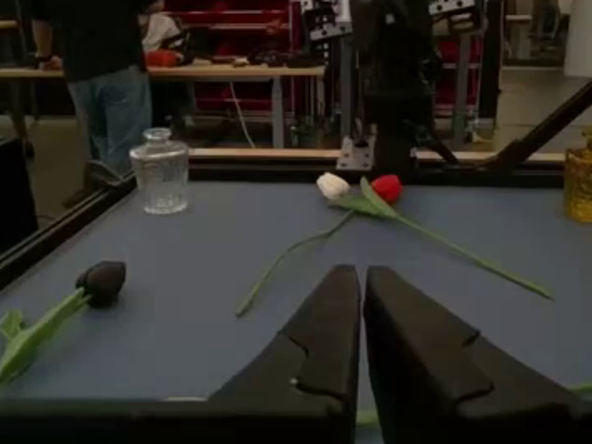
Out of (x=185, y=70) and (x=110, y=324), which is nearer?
(x=110, y=324)

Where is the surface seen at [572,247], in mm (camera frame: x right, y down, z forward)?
(287, 27, 547)

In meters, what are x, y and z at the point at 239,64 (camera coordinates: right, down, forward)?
(-0.310, -0.869, 2.955)

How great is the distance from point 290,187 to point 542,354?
0.434 m

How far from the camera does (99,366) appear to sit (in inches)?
15.60

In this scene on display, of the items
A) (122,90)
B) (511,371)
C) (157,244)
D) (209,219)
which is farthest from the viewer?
(122,90)

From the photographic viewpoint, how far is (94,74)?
7.492ft

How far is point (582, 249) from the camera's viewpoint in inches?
21.32

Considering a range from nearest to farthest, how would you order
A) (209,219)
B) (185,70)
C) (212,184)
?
(209,219), (212,184), (185,70)

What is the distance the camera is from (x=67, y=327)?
44.5 centimetres

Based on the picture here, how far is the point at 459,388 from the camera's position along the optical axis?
61 mm

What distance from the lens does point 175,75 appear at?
2.798 m

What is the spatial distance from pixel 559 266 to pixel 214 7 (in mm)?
3832

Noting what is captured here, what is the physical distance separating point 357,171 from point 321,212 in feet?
0.387

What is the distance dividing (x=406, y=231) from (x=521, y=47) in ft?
17.777

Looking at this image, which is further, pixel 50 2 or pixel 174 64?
pixel 174 64

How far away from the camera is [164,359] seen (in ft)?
1.316

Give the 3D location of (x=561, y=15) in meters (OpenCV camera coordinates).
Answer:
(2.609, -2.025, 5.096)

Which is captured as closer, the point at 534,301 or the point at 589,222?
the point at 534,301

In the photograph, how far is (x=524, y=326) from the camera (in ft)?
1.378

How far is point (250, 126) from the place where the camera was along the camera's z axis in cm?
389.9

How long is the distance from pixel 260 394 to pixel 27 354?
395 millimetres
